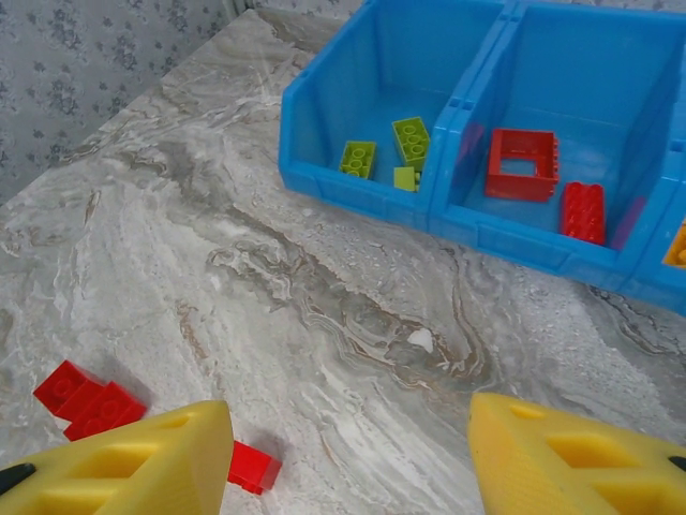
**In the camera's view, would moving the gripper a little to the right bring it sideways nearer to the red lego at (516, 145)?**
yes

**Would a coin placed midway between the small lime green four-stud brick at (360, 152) and the red lego at (516, 145) be on the right of the red lego at (516, 145) in the photo?**
no

